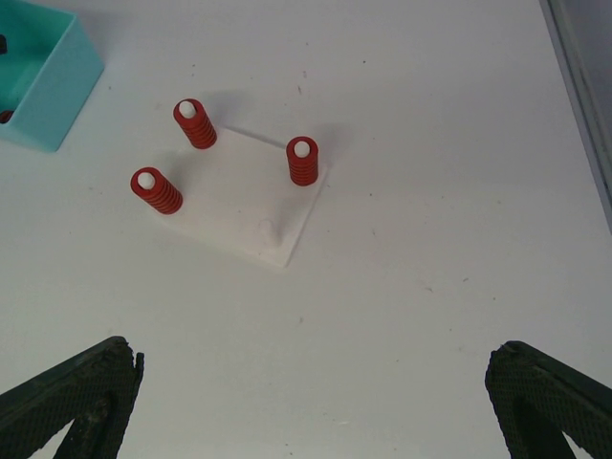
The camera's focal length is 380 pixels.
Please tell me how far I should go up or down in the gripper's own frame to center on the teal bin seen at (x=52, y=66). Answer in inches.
2.2 up
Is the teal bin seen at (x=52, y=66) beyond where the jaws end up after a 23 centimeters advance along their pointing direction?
yes
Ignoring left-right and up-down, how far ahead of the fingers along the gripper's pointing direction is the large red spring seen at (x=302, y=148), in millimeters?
276
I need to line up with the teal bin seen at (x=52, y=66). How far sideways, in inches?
10.4 left
